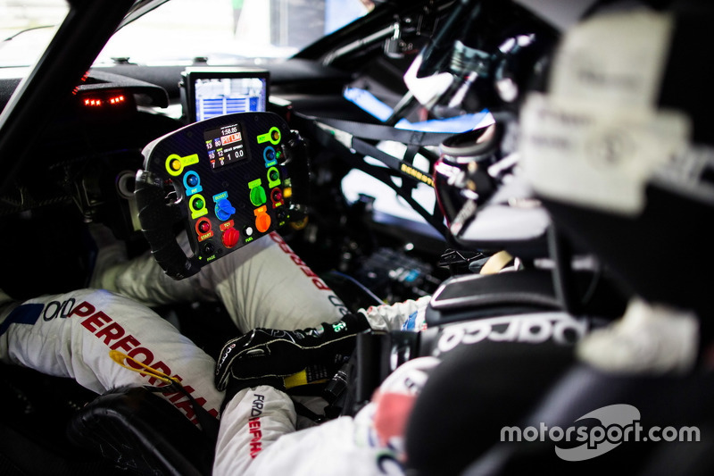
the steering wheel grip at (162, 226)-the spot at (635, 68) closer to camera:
The spot at (635, 68).
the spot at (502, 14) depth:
66 centimetres.
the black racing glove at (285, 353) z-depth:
81 centimetres.
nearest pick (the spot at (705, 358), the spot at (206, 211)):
The spot at (705, 358).
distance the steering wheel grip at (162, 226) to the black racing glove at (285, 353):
23 centimetres.
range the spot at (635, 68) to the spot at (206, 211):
60 centimetres.
